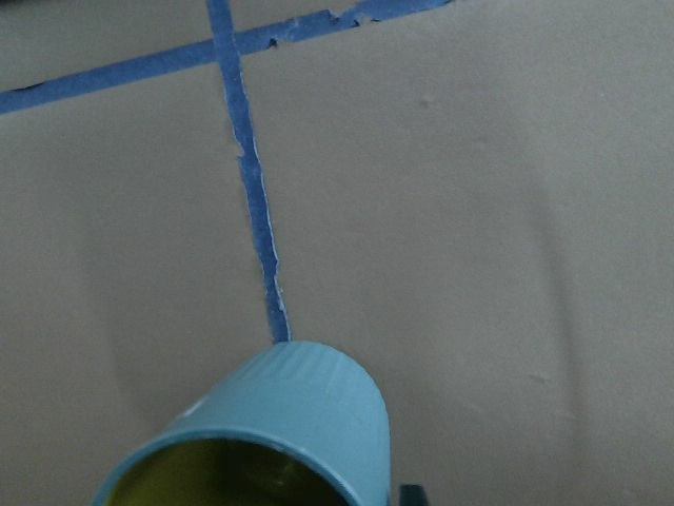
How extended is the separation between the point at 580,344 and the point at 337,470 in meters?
0.130

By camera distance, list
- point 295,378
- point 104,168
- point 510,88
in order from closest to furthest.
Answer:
point 295,378
point 510,88
point 104,168

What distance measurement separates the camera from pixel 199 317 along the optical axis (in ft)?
0.731

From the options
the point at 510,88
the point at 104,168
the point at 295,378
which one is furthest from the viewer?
the point at 104,168

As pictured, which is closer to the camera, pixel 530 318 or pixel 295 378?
pixel 295 378

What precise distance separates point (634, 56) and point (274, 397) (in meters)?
0.190

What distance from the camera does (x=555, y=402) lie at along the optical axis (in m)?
0.207

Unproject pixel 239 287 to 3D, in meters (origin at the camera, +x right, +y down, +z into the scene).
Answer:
(-0.045, 0.016, 0.220)

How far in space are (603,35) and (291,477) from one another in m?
0.223

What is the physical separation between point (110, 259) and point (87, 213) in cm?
2.4

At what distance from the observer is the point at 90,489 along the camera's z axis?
0.236 meters

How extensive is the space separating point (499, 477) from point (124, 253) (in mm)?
195

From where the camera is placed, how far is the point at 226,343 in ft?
0.729

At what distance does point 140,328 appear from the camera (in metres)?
0.227

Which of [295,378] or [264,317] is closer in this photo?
[295,378]

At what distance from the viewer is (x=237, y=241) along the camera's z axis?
21.8 centimetres

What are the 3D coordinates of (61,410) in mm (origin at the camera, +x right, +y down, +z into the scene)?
(-134, 77, 235)

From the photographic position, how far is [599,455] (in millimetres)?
207

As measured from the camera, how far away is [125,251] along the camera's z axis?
22.5cm

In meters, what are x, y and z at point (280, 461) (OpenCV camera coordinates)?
(-0.025, 0.090, 0.209)

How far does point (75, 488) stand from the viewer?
23.7cm

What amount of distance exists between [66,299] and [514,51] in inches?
8.99
